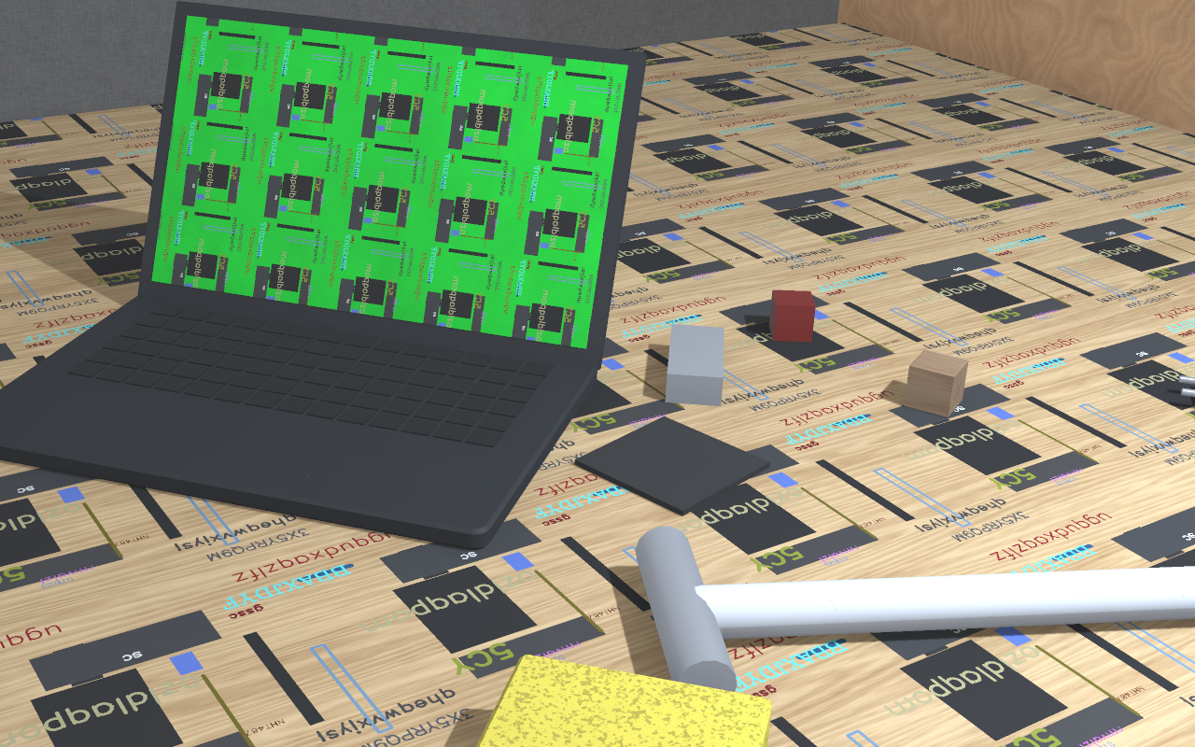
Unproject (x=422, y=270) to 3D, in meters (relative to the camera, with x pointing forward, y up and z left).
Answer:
(0.985, 0.065, 0.109)

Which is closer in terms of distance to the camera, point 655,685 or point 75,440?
point 655,685

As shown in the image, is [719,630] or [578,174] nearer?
[719,630]

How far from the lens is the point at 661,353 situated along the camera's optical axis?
1.010 meters

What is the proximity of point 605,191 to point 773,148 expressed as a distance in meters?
0.498

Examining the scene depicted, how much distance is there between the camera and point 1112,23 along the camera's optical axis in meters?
1.573

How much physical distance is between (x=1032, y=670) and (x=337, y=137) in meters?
0.540

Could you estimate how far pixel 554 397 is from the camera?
91.9 centimetres

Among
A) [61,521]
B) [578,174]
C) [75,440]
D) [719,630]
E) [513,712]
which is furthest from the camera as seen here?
[578,174]

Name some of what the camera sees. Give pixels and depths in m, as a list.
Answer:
- laptop (354, 275): 0.995 m
- tile (672, 465): 0.868 m

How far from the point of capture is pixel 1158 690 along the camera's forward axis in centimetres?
70.5

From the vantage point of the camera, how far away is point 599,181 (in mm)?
957

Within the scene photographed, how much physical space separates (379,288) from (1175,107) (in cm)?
90.7

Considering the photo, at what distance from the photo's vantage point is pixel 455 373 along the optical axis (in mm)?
939

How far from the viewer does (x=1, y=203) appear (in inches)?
47.56

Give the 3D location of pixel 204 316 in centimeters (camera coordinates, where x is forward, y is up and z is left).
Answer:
(100.0, 3.6, 24.9)

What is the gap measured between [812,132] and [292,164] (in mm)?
622

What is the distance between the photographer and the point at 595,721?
61.8 cm
